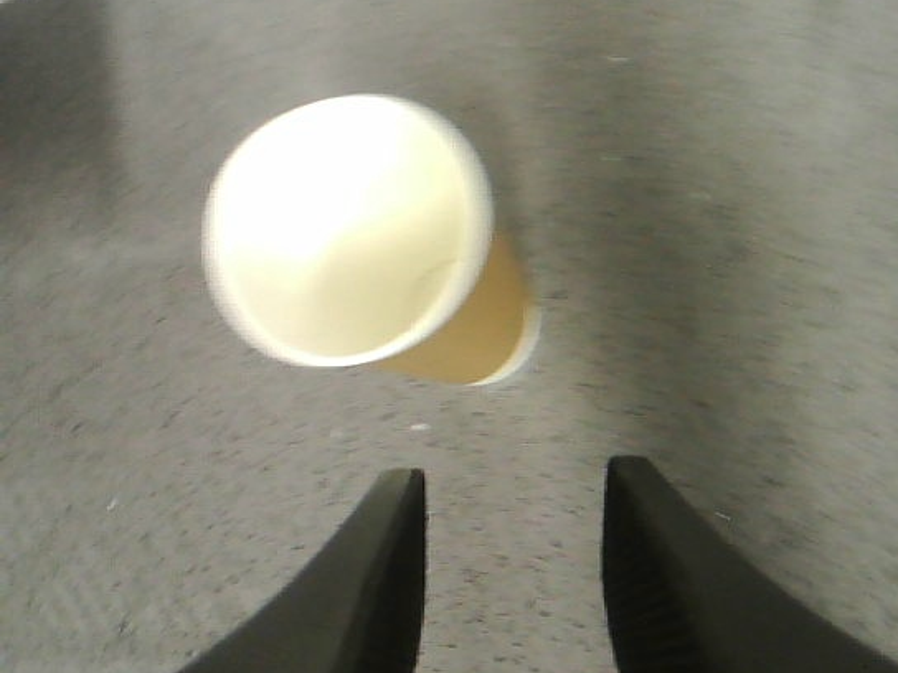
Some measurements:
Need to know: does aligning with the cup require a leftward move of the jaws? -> Yes.
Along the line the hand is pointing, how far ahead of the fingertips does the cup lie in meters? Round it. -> 0.16 meters.
